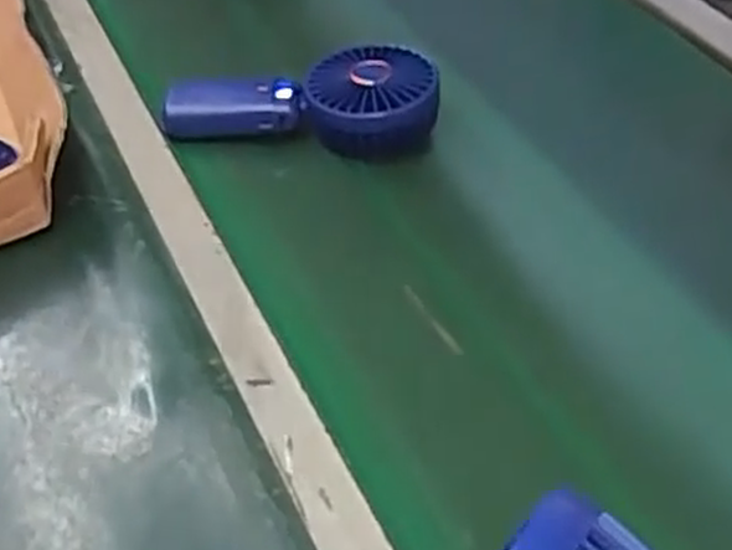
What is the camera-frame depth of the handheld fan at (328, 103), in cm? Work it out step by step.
Edges: (165, 91), (438, 107)
Real size across the view ≈ 18.7 cm
Apparent size = √((438 - 165)² + (107 - 91)²) = 273 px
Focal length ≈ 990 px
Depth = focal length × real size / apparent size = 990 × 18.7 / 273 = 67.8 cm
